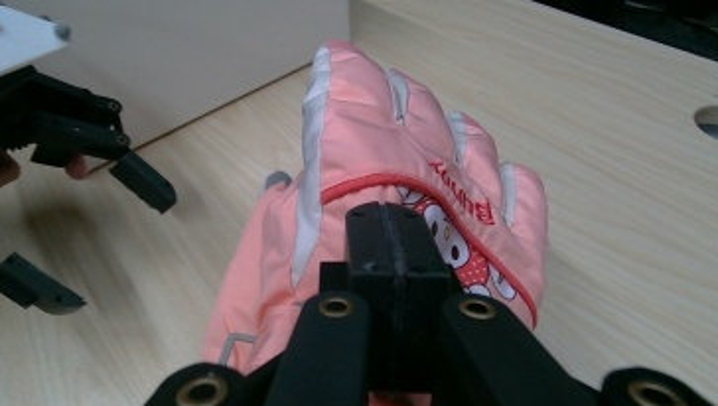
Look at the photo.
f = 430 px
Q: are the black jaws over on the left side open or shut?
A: open, jaws apart
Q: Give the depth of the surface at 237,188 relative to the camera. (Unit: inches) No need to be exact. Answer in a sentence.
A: The surface at 237,188 sits 12 inches from the camera.
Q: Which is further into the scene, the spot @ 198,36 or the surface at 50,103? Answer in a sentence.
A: For the spot @ 198,36 versus the surface at 50,103, the deeper object is the spot @ 198,36.
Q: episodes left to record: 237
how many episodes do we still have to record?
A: 237 episodes
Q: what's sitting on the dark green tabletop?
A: The tabletop isn't dark green, it's light wood-look, and there's a padded glove on it.
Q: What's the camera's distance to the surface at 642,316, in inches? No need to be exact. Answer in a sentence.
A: From the viewpoint of this photo, the surface at 642,316 is 9 inches away.
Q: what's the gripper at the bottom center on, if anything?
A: Its jaws are over a pink padded glove and look to be touching it, but a firm grip isn't clear.
